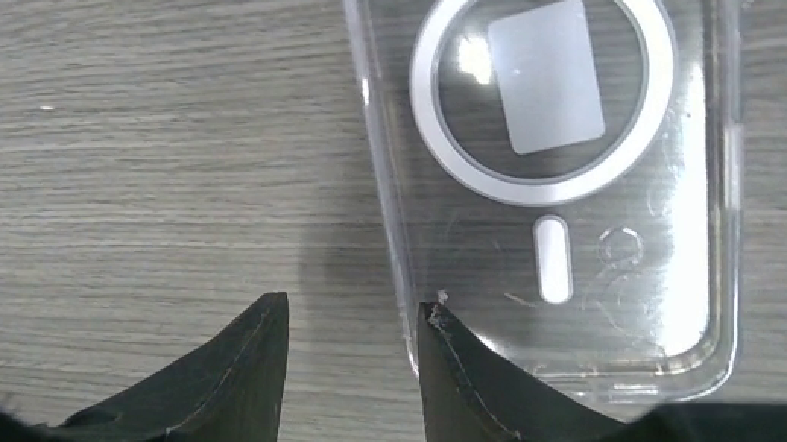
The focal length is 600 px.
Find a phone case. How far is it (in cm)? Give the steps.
Location: (546, 25)
Opposite edges: (369, 141), (740, 141)
Size in the image = 740 - 369 = 371 px
Physical size: about 8.1 cm
Distance from the camera = focal length * physical size / size in the image = 600 * 8.1 / 371 = 13.1 cm
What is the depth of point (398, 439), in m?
0.173
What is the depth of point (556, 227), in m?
0.141
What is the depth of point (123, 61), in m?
0.160
